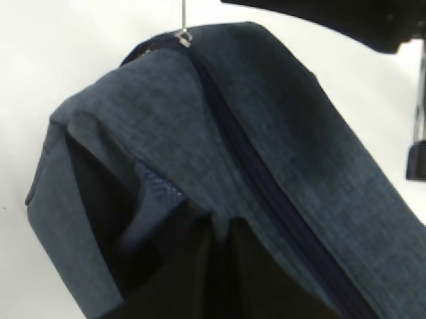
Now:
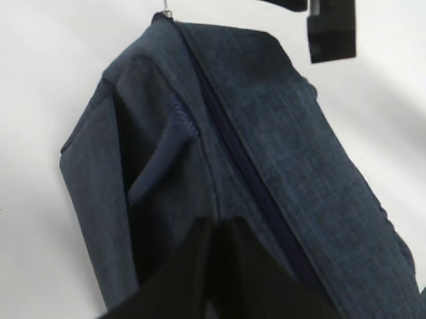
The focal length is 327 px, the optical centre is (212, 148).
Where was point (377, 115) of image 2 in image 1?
[405, 119]
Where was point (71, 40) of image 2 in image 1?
[84, 28]
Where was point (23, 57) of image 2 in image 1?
[34, 45]
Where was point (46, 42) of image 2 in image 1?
[58, 30]
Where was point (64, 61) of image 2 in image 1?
[76, 50]
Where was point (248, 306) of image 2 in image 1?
on the gripper
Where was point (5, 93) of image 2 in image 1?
[14, 82]
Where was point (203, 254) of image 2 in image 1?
on the gripper
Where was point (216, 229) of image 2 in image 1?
on the gripper
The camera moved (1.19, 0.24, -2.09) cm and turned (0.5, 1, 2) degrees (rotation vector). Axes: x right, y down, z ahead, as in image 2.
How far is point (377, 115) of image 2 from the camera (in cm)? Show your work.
In image 1: (405, 119)
Lens distortion: small
Corrected for the turn = (405, 119) rotated by (-0.5, -1, -2) degrees = (396, 116)
Disparity in x = 396 - 377 = 19 px
Pixels from centre = 396 - 212 = 184 px
Depth = (focal length * move right - pixels from centre * move ahead) / disparity = (327 * 1.19 - 184 * (-2.09)) / 19 = (389.13 - (-384.56)) / 19 = 773.69 / 19 = 40.7 cm
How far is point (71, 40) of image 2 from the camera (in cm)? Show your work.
In image 1: (84, 28)
Lens distortion: small
Corrected for the turn = (84, 28) rotated by (-0.5, -1, -2) degrees = (74, 35)
Disparity in y = 35 - 40 = -5 px, too small to triangulate
Depth: about 36.7 cm
